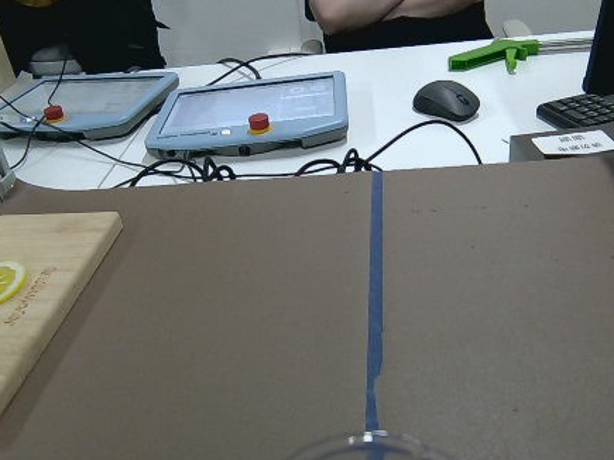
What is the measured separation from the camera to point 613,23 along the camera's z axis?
59.2 cm

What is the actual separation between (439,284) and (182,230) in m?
0.236

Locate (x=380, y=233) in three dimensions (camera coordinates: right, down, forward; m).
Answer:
(0.061, 0.003, 0.543)

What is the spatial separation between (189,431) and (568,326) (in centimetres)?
25.0

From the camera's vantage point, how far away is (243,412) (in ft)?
1.306

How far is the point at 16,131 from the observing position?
1.051 meters

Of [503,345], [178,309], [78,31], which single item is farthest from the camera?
[78,31]

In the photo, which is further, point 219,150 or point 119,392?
point 219,150

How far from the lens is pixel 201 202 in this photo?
0.621 m

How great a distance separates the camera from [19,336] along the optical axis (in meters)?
0.456

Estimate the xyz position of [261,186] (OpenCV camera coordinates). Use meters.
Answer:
(-0.044, -0.042, 0.635)

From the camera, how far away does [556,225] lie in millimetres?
523

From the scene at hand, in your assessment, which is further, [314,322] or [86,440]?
[314,322]

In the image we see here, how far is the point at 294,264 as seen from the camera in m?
0.521

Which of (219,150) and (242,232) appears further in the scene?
(219,150)

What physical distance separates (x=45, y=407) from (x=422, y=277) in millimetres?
274

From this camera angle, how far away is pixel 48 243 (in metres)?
0.556

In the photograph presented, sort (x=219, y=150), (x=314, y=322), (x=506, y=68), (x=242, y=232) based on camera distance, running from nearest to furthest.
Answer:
1. (x=314, y=322)
2. (x=242, y=232)
3. (x=219, y=150)
4. (x=506, y=68)

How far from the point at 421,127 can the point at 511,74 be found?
0.239 metres

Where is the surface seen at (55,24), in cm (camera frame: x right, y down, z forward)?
(-61.8, -50.6, 160.5)

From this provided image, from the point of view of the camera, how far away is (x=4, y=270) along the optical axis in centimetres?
52.2

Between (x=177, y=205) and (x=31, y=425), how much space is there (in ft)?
0.866

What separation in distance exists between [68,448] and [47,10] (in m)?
1.461
